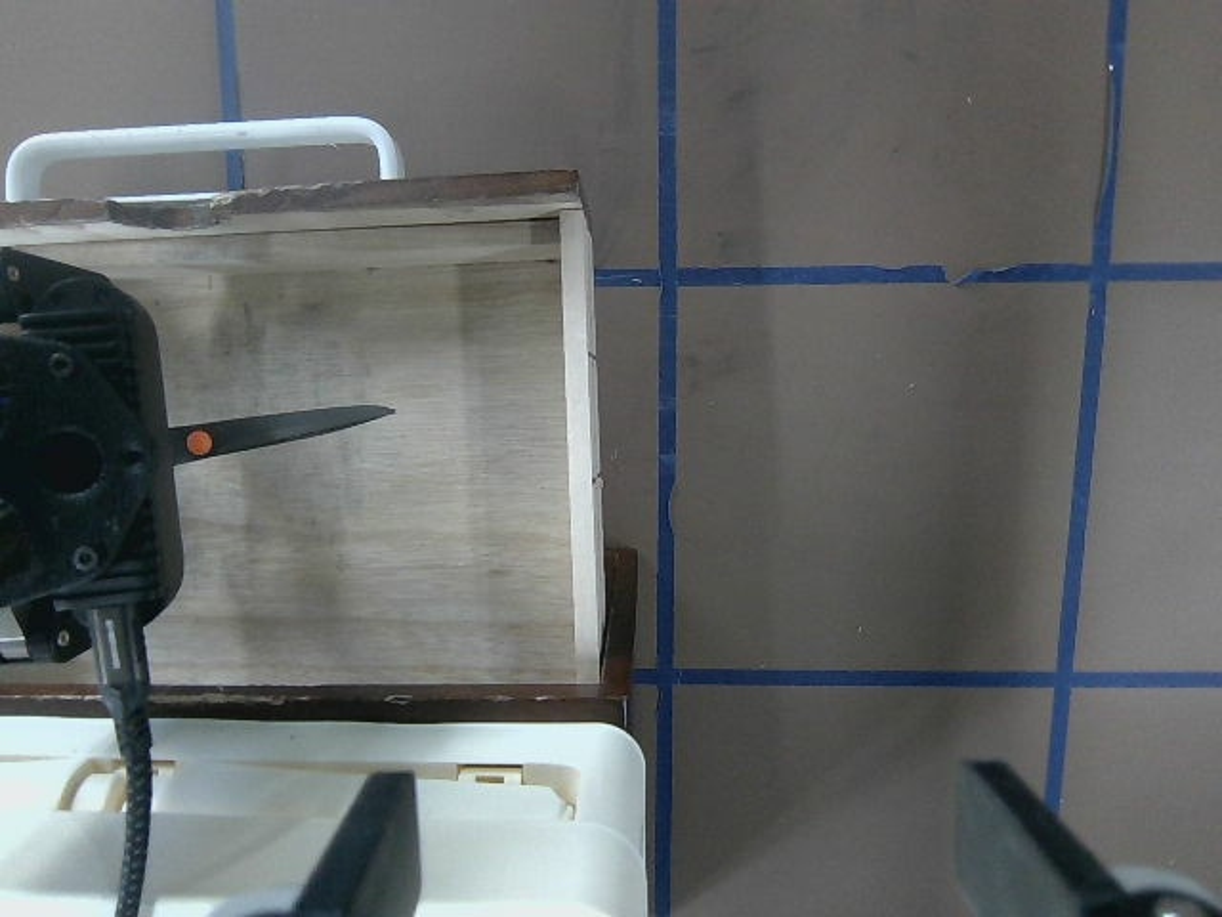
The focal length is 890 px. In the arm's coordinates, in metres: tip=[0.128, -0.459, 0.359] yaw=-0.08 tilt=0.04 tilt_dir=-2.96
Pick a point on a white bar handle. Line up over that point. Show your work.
White bar handle: pixel (41, 151)
Where the gripper would land: (664, 489)
Offset right in the picture ≈ -0.256 m
Offset up in the picture ≈ 0.169 m
Picture right, in the arm's axes = (cos(yaw), sin(yaw)) = (cos(-0.08), sin(-0.08)) = (0.997, -0.080)
Picture up, in the arm's axes = (-sin(yaw), cos(yaw)) = (0.080, 0.997)
Move = offset right × picture right + offset up × picture up = -0.256 × (0.997, -0.080) + 0.169 × (0.080, 0.997) = (-0.242, 0.189) m
Target = tip + move = (0.128, -0.459) + (-0.242, 0.189) = (-0.114, -0.270) m
Length of the move = √((-0.242)² + 0.189²) = 0.307 m
Lined up before the move (within 0.02 m)? 0.307 ≥ 0.02, so no
